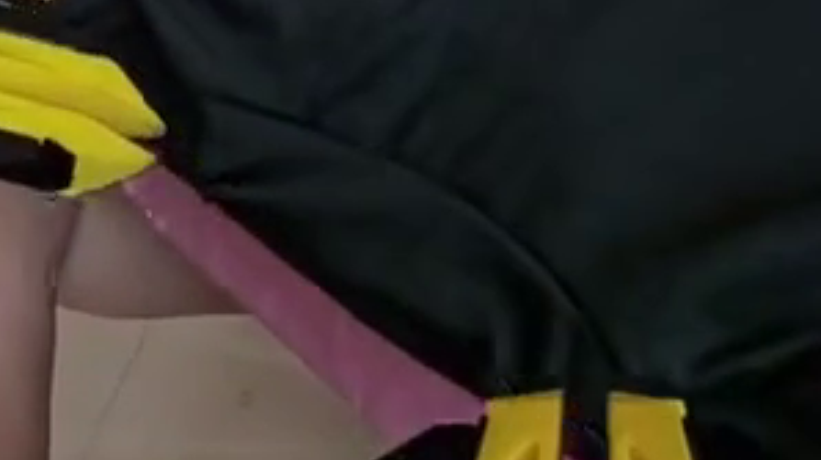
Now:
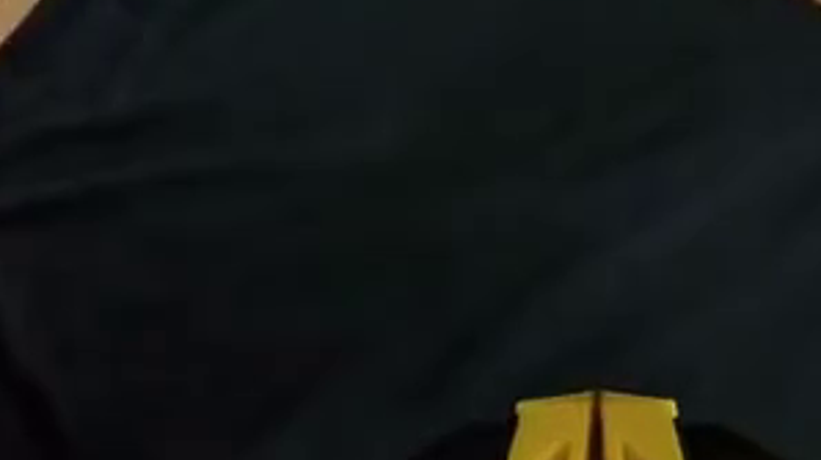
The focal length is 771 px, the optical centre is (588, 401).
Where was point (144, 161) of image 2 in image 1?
out of view
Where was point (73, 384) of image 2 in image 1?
out of view
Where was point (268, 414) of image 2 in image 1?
out of view
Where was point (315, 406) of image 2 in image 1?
out of view
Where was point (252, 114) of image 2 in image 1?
out of view
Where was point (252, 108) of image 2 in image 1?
out of view
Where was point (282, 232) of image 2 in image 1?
out of view
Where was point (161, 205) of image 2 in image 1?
out of view
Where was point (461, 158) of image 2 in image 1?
out of view
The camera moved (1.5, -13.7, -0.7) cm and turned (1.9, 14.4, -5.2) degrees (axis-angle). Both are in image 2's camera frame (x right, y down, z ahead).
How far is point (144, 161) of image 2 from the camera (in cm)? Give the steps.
Match in image 1: out of view, so can't triangulate
Depth by eye ≈ 22.2 cm
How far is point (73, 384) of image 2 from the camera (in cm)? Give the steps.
Match in image 1: out of view, so can't triangulate
Depth by eye ≈ 21.2 cm
